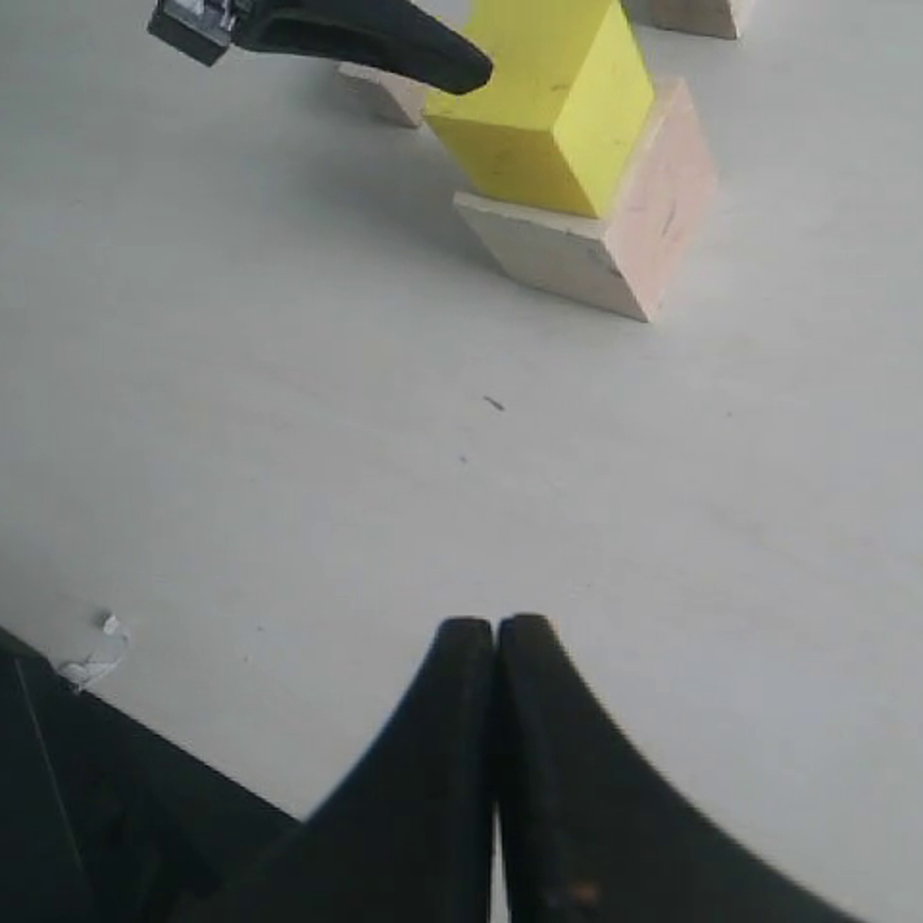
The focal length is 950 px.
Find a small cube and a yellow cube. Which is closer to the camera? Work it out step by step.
Small cube: at (616, 260), depth ≈ 40.1 cm
Yellow cube: at (545, 139), depth ≈ 34.5 cm
Comparison: 34.5 < 40.1
Closer to the camera: yellow cube
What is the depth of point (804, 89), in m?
0.46
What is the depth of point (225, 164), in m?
0.61
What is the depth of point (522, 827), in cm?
8.7
